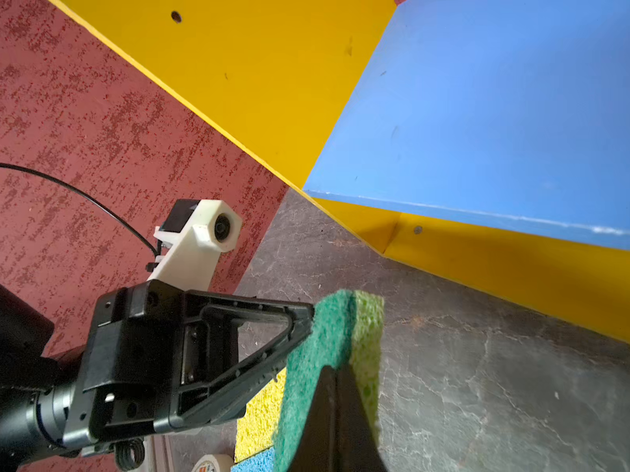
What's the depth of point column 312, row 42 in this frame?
Looking through the camera, point column 312, row 42 is about 216 millimetres away.
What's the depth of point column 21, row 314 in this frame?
Looking through the camera, point column 21, row 314 is about 164 millimetres away.
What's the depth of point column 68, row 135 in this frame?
Looking through the camera, point column 68, row 135 is about 437 millimetres away.
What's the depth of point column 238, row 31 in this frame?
Looking through the camera, point column 238, row 31 is about 186 millimetres away.
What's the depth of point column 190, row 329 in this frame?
Looking through the camera, point column 190, row 329 is about 158 millimetres away.
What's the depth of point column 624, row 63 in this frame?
Looking through the camera, point column 624, row 63 is about 91 millimetres away.
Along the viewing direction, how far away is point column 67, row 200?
Measured from the camera, point column 67, row 200 is 450 millimetres away.
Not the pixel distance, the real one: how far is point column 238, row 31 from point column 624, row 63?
The real-world distance between point column 238, row 31 and point column 624, row 63 is approximately 207 millimetres.
